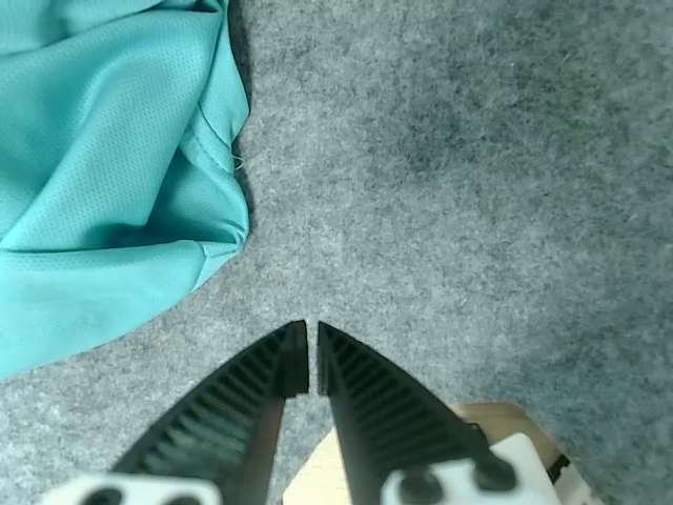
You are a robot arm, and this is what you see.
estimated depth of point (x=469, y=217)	20.9 cm
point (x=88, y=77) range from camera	19.3 cm
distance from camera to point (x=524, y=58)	18.7 cm
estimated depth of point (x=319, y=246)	21.5 cm
